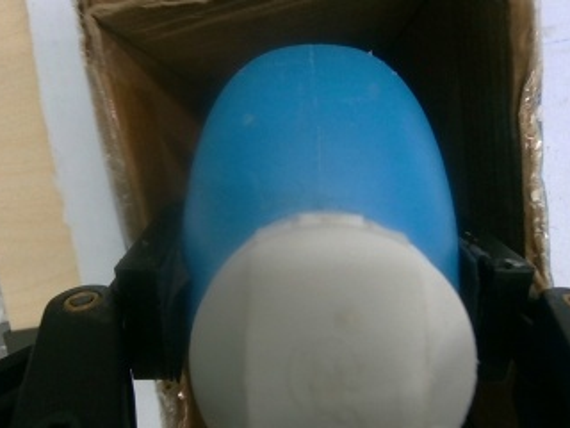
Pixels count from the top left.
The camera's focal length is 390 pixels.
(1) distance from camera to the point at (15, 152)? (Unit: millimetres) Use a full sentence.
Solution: The estimated depth of the point at (15, 152) from the camera is 283 mm.
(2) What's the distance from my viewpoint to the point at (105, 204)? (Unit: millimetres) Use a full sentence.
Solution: From the lens, the point at (105, 204) is about 269 mm away.
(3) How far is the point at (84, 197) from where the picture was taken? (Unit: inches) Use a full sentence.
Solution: The camera sees the point at (84, 197) at a depth of 10.7 in.
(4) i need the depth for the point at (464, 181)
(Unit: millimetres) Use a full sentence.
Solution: The camera sees the point at (464, 181) at a depth of 108 mm.
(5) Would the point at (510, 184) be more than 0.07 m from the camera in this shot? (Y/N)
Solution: Y
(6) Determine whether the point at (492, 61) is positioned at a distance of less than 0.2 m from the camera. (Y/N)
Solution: Y
